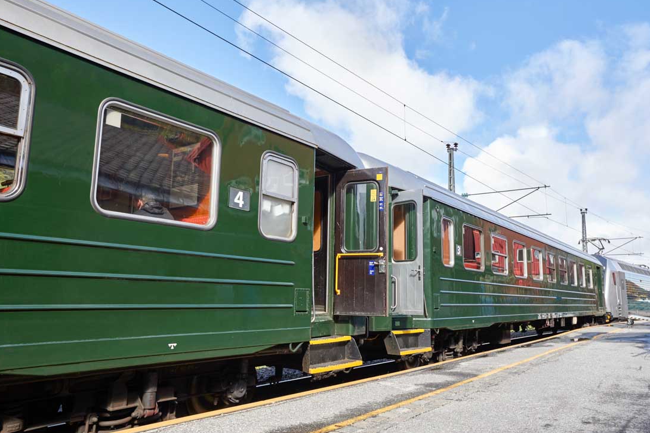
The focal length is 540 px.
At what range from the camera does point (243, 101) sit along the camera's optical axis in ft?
17.5

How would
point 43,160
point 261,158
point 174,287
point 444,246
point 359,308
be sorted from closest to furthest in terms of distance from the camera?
point 43,160 < point 174,287 < point 261,158 < point 359,308 < point 444,246

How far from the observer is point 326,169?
295 inches

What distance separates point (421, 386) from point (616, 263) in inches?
907

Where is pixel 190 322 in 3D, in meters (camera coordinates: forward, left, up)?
(4.50, 1.11, -0.88)

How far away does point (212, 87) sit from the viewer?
5.00 m

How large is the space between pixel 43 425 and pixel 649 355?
9.69 meters

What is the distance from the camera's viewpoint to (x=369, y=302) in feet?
22.7

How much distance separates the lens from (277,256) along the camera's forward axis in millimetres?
5559

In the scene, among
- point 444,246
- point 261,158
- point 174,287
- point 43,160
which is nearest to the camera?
point 43,160

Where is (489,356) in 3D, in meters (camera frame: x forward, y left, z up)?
(9.09, -2.79, -2.38)

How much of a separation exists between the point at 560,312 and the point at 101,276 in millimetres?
15563

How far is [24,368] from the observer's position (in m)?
3.43

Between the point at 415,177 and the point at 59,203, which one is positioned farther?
the point at 415,177

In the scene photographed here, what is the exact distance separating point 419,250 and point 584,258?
14279 mm

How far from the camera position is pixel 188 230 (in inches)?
179

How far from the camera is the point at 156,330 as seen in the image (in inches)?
166

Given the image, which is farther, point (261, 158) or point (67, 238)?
point (261, 158)

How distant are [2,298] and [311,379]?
4.82 metres

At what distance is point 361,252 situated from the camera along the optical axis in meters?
7.14

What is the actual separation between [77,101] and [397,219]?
6.15 metres

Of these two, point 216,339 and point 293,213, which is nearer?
point 216,339

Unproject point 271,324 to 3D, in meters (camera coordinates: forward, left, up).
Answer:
(5.40, 0.54, -1.08)
